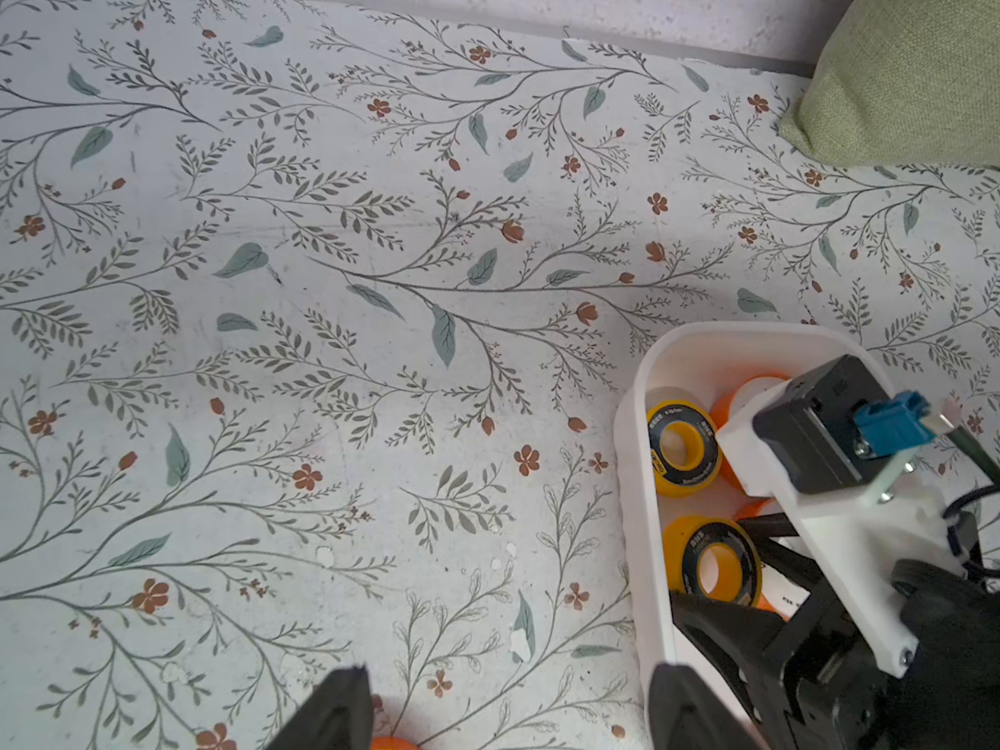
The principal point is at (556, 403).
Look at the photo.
Hey, could you tell me where the black-faced yellow roll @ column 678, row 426 sits relative to the gripper camera? Give me x, y, z in m, with the axes defined as x right, y down, z forward. Answer: (0.095, 0.012, 0.315)
